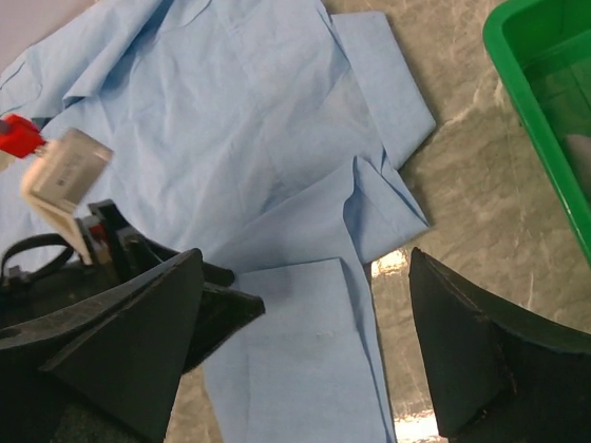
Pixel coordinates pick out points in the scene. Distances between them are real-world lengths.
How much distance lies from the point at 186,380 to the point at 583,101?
410 millimetres

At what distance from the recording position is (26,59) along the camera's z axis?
0.62m

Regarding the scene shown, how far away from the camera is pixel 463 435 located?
0.303ft

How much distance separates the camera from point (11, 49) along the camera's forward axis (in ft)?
2.04

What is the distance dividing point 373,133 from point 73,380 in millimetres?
297

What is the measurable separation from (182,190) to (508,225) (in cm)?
31.2

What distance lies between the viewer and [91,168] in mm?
232

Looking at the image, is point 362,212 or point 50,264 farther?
point 362,212

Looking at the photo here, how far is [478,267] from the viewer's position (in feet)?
0.95

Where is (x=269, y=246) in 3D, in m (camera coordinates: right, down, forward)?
(-0.023, 0.022, 0.375)

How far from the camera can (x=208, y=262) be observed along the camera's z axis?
40.8 centimetres

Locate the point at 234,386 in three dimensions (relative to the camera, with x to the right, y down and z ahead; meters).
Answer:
(-0.055, 0.150, 0.383)

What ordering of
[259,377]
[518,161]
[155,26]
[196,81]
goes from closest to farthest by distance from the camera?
[518,161], [259,377], [196,81], [155,26]

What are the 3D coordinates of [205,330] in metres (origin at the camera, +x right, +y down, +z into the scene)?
(-0.061, 0.074, 0.286)

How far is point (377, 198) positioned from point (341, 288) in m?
0.08

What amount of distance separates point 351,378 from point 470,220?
0.15 m

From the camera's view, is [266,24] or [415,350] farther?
[266,24]

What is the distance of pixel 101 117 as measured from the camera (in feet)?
1.71

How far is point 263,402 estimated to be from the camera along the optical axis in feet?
1.20

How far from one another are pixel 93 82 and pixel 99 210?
0.31m

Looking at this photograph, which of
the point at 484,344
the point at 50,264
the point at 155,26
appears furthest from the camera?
the point at 155,26

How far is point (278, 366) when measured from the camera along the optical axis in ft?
1.19

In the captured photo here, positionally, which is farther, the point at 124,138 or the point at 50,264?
the point at 124,138
